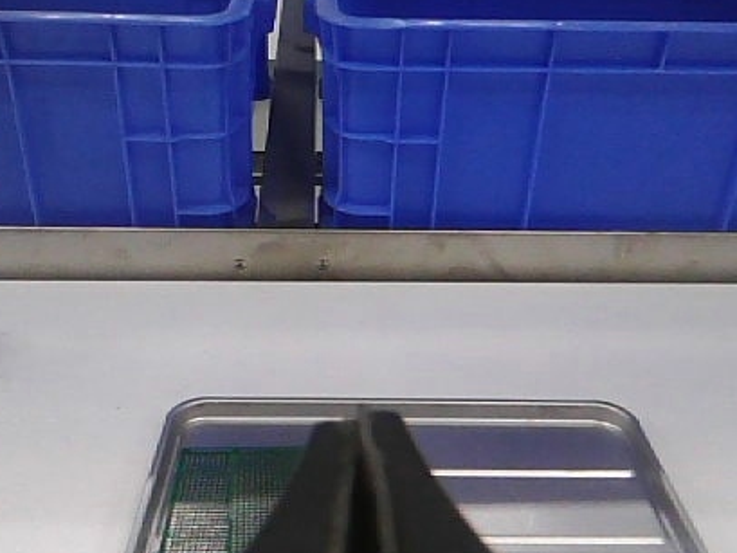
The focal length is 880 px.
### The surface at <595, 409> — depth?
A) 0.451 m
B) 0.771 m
A

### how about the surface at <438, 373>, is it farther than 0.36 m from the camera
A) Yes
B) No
A

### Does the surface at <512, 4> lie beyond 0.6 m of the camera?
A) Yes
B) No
A

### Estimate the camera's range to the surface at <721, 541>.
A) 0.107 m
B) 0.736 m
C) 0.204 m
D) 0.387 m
D

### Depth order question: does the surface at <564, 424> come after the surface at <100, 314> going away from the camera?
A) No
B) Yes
A

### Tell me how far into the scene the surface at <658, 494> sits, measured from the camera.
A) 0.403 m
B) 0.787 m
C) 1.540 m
A

